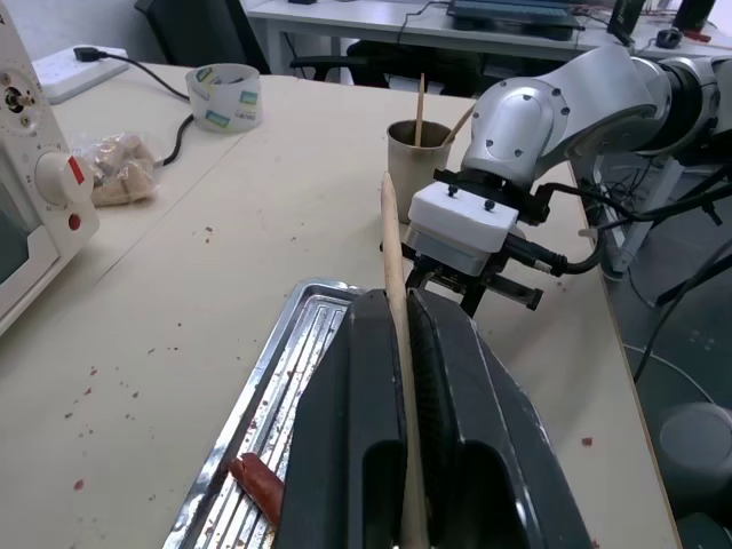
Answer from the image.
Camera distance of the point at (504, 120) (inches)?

11.2

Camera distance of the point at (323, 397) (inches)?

2.6

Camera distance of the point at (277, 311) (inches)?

13.9

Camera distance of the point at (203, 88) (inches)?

22.8

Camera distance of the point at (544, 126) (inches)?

11.2

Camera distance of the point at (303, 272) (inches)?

15.4

